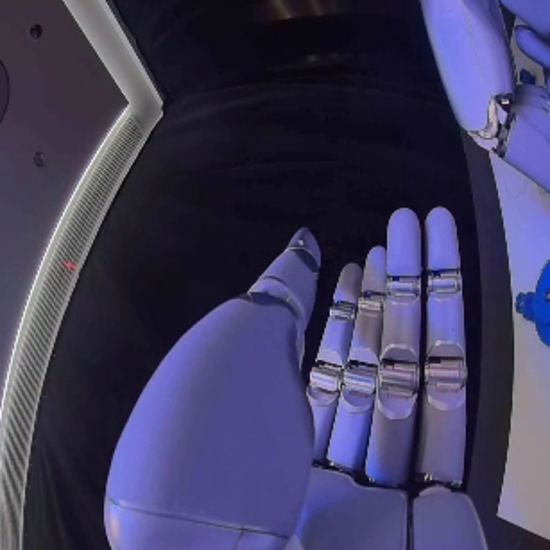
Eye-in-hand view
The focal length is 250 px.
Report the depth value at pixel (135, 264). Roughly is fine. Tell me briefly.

Close to 826 millimetres.

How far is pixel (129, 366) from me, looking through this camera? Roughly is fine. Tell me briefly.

Estimated at 656 millimetres.

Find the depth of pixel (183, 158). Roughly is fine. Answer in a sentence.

It's about 1006 millimetres away.

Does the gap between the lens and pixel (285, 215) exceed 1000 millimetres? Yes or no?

no

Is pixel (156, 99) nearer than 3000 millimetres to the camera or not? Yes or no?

yes

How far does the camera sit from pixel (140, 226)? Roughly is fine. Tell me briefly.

909 millimetres or so.

